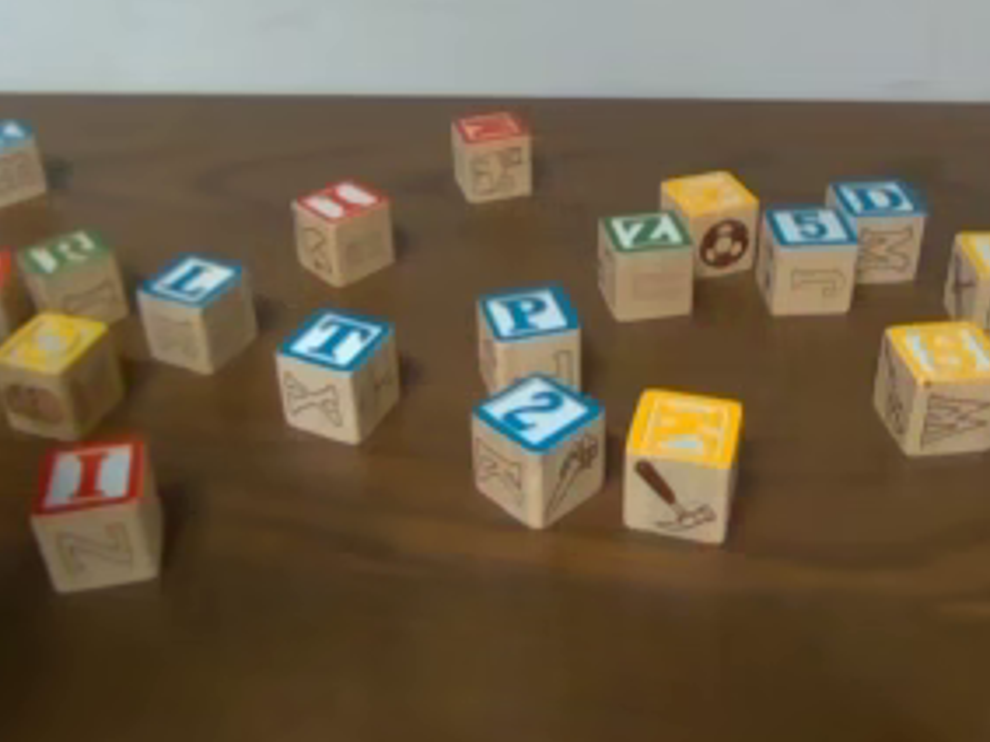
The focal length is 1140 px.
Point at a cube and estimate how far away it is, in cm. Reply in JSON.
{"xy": [540, 425], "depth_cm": 33.4}
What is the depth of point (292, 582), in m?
0.33
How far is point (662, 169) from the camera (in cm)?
53.8
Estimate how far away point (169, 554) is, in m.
0.34
